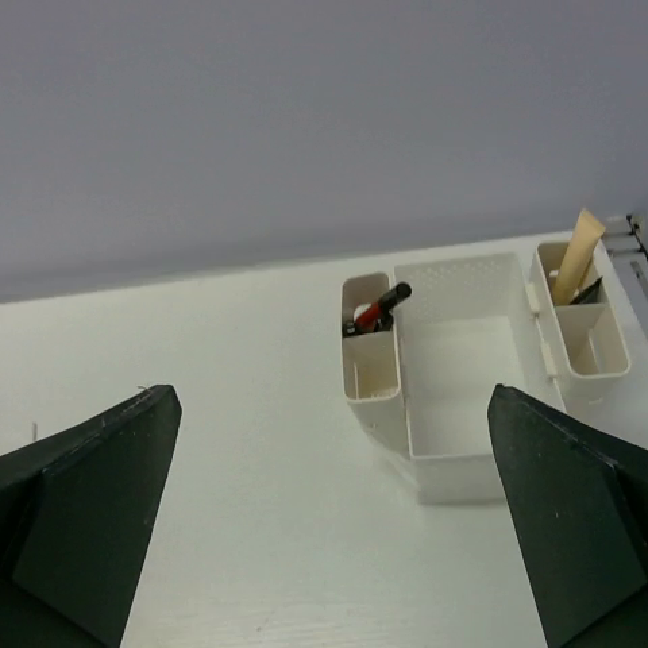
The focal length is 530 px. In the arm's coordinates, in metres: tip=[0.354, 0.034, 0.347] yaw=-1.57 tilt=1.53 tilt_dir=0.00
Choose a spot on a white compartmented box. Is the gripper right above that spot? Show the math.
White compartmented box: pixel (477, 327)
Spot straight below the gripper: (406, 620)
Error right in the image ≈ 0.098 m
Error up in the image ≈ 0.274 m
Image right, in the arm's axes = (cos(yaw), sin(yaw)) = (cos(-1.57), sin(-1.57)) = (0.001, -1.000)
Image up, in the arm's axes = (-sin(yaw), cos(yaw)) = (1.000, 0.001)
Move = error right · image right + error up · image up = 0.098 · (0.001, -1.000) + 0.274 · (1.000, 0.001) = (0.274, -0.098) m
Target = tip + move = (0.354, 0.034) + (0.274, -0.098) = (0.628, -0.064) m
Distance to move = √(0.274² + (-0.098)²) = 0.291 m
Lined up (within 0.02 m)? 0.291 ≥ 0.02, so no
